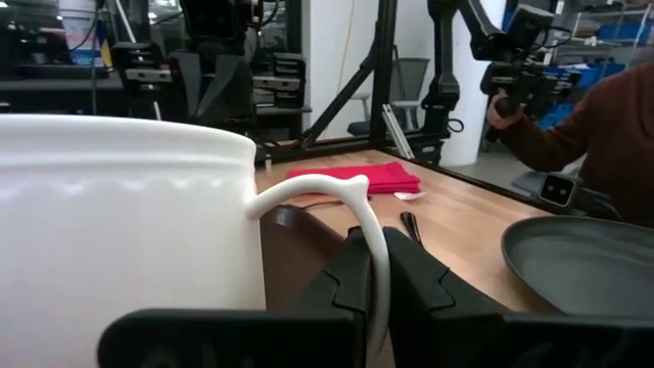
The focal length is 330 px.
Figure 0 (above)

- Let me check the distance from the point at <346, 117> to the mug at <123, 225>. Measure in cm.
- Around 334.0 centimetres.
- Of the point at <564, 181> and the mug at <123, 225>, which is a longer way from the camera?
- The point at <564, 181>, it's more distant.
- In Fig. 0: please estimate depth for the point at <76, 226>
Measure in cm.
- It's 6.8 centimetres away.
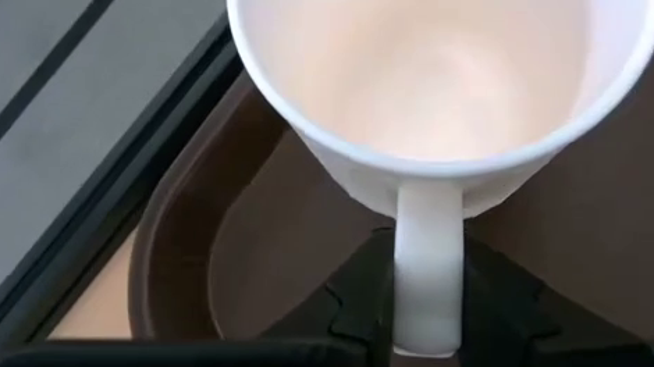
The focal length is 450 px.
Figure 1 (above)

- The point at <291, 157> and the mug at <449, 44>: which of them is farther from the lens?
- I think the point at <291, 157>.
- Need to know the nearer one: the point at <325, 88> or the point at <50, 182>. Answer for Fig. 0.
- The point at <50, 182> is closer to the camera.
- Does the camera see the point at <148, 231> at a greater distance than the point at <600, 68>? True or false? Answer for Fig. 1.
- true
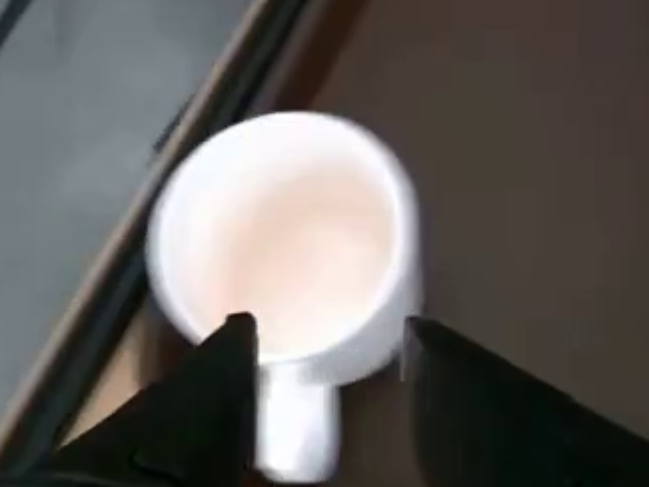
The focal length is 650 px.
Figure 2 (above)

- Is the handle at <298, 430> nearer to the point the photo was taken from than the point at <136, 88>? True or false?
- true
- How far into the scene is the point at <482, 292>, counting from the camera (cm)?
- About 29.0 centimetres from the camera.
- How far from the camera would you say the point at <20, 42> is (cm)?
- Roughly 144.1 centimetres from the viewpoint.
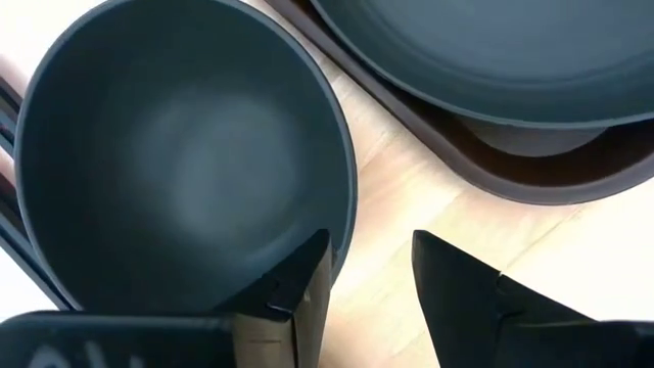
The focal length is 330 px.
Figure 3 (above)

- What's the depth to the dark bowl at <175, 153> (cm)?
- The dark bowl at <175, 153> sits about 18.8 centimetres away.
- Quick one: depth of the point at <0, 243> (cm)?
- I'd say 21.5 centimetres.
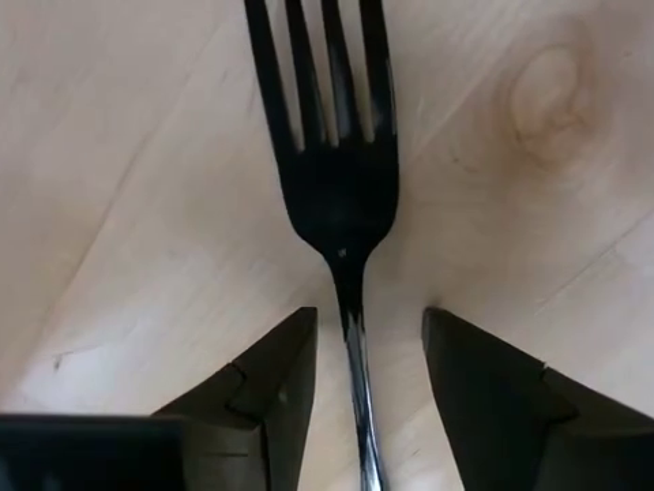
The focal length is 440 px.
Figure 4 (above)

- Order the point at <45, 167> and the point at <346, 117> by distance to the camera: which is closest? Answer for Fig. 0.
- The point at <45, 167> is closest.
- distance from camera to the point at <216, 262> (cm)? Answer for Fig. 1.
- Close to 18.7 centimetres.
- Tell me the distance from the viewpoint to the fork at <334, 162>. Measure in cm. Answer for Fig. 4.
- Around 8.8 centimetres.
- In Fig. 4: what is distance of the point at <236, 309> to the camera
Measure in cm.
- It's about 10.0 centimetres away.
